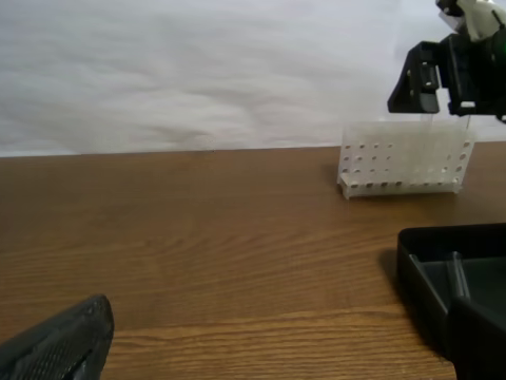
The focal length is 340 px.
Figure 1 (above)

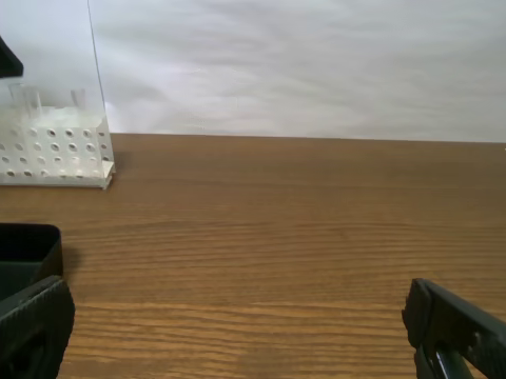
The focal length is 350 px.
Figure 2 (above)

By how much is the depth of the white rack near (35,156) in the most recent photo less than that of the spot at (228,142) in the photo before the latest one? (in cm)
20
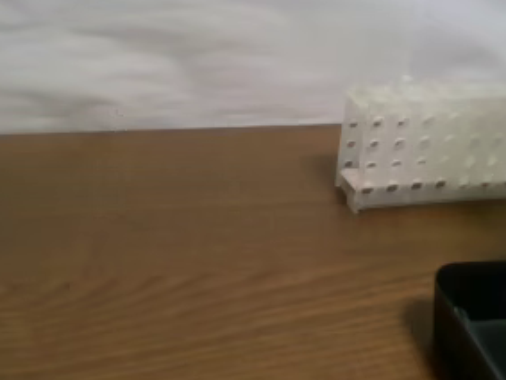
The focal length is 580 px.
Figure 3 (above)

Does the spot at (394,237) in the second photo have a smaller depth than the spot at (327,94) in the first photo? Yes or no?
yes
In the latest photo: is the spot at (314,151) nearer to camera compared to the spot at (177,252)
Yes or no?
no
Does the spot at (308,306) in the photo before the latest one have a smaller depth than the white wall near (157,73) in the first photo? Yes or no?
yes
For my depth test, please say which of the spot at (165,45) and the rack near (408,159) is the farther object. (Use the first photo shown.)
spot at (165,45)
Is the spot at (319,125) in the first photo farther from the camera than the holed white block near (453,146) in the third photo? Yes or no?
yes
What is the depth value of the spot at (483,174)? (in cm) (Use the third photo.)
50
